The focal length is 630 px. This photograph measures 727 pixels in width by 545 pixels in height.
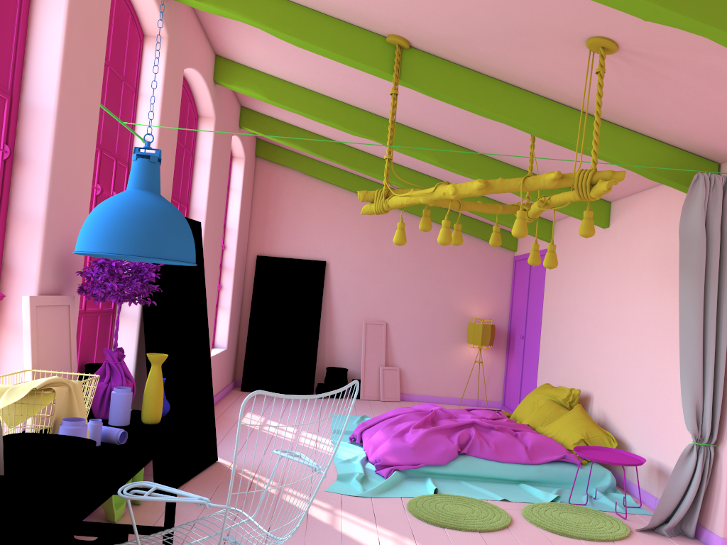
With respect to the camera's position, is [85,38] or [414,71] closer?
[85,38]

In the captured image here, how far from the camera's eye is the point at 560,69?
4.42 m

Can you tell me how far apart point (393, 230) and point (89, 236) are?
8.15m

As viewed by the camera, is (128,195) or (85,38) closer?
(128,195)

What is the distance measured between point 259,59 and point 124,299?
384cm

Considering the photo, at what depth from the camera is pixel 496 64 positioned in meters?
4.70

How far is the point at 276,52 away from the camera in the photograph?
612 centimetres

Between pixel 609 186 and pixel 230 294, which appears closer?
pixel 609 186

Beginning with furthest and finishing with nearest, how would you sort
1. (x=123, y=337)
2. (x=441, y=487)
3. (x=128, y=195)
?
(x=441, y=487) → (x=123, y=337) → (x=128, y=195)

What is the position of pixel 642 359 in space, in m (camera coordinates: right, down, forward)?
(2.65, 0.76, 5.97)

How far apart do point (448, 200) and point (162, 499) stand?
3.25 meters

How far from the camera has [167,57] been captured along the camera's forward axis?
5.12 meters

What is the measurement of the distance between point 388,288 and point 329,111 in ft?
14.0

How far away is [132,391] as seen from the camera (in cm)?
363

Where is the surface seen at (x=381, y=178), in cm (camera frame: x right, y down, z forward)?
(25, -141, 875)

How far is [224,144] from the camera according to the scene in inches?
307

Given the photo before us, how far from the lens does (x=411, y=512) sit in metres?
4.82

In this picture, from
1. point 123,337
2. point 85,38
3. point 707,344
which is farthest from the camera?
point 123,337

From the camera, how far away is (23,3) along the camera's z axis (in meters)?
3.24

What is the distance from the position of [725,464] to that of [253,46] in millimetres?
5452

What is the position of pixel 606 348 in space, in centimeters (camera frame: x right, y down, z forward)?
(262, 74, 678)

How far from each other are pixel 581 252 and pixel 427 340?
3514 millimetres

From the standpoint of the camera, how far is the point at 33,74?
3298 mm
